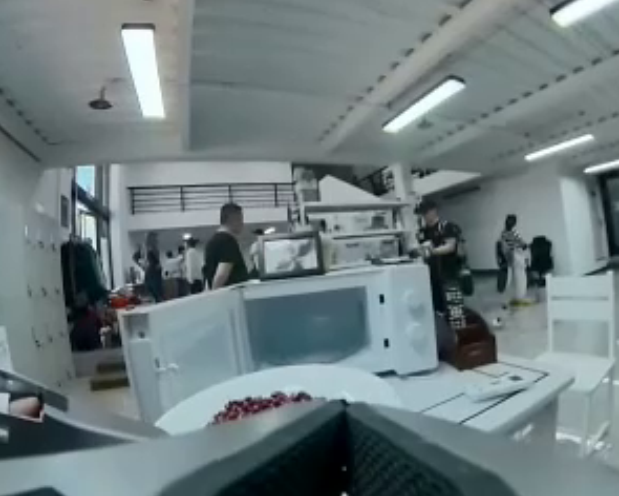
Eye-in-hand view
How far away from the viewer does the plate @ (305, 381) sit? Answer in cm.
22.6
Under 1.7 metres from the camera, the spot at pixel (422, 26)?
no
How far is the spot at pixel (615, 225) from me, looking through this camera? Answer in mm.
3778
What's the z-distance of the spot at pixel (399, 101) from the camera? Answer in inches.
127.2
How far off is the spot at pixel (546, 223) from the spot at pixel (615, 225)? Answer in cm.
132.4
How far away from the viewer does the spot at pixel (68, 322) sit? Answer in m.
3.359
